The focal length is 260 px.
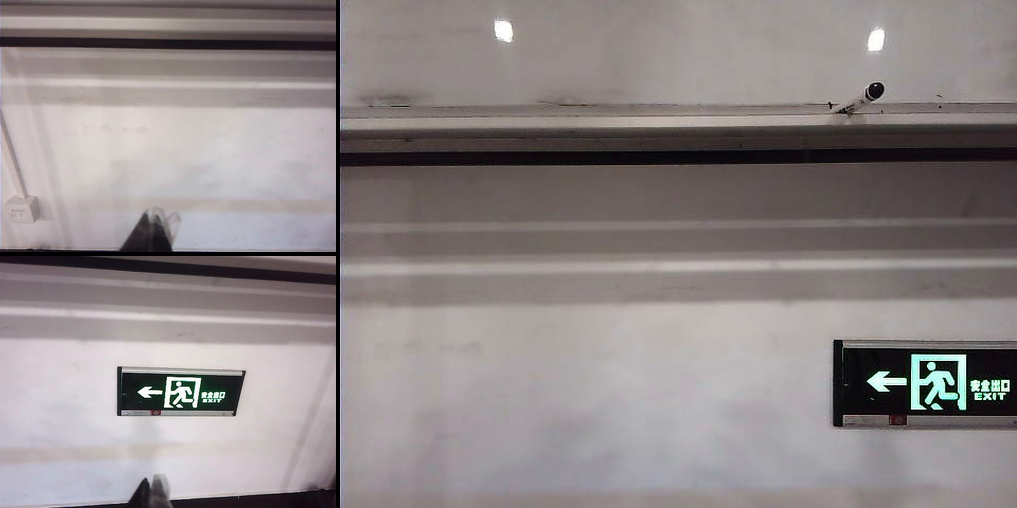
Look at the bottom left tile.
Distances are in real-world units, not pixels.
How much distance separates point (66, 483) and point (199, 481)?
0.29m

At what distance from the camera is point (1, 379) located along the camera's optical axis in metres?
0.41

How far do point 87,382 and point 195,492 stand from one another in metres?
0.37

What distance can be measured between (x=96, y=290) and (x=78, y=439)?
27.1 cm

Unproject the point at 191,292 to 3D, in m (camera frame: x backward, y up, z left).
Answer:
(-0.402, 0.135, -0.036)

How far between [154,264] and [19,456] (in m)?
0.41

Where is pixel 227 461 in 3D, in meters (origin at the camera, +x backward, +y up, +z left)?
(-0.586, -0.175, -0.131)

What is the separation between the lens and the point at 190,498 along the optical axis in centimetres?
62.7

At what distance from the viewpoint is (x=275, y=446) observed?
0.59 metres

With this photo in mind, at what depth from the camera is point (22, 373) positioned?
1.360ft

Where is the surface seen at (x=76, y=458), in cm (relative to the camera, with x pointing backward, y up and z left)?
(-51.8, -14.7, 17.6)

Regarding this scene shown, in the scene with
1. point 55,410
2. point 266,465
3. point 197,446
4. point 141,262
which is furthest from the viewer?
point 266,465

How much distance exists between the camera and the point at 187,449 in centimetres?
55.4

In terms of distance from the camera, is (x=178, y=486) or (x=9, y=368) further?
(x=178, y=486)

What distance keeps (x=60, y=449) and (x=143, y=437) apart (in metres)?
0.15

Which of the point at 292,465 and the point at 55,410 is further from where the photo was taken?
the point at 292,465

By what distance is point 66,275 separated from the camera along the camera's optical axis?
36.7 cm

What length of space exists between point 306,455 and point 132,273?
0.55 meters

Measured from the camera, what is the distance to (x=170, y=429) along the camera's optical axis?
0.53m

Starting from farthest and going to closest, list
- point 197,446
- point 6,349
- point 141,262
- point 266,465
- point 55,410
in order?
point 266,465
point 197,446
point 55,410
point 6,349
point 141,262

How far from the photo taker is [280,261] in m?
0.38

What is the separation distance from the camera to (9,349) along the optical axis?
0.40 m
